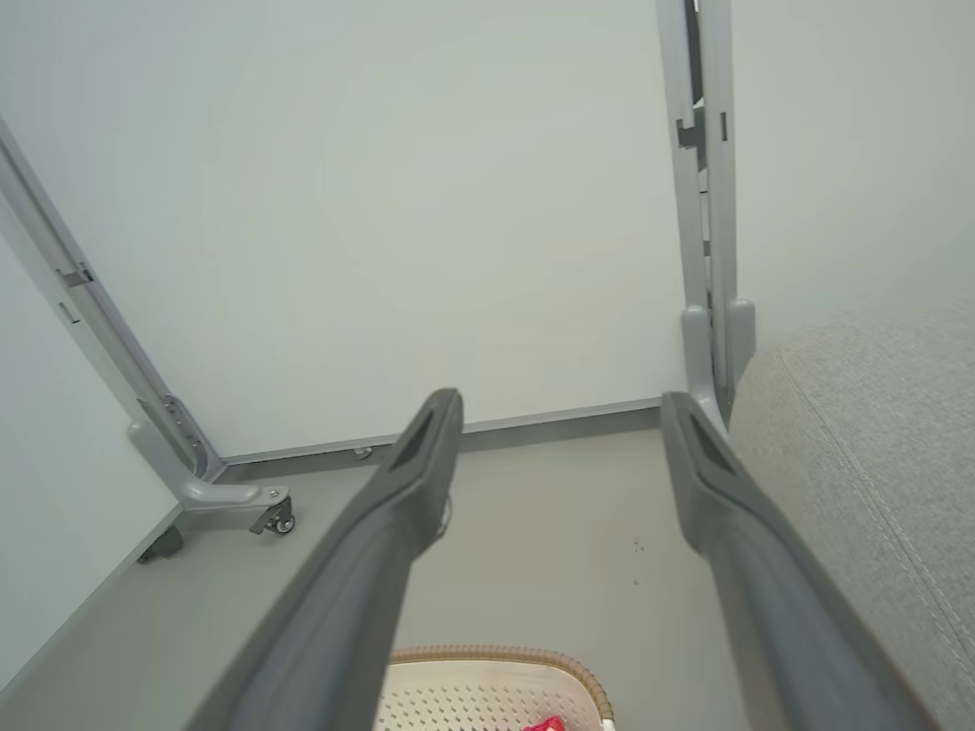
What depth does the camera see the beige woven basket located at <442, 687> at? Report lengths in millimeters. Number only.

463

